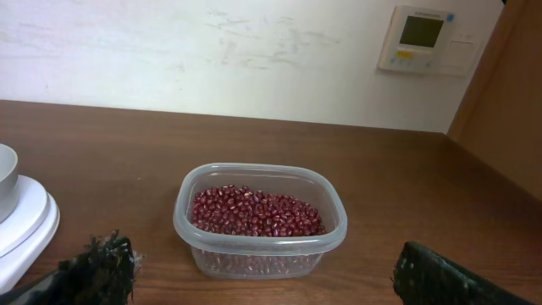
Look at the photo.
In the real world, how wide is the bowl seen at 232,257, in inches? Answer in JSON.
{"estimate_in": 6.1}
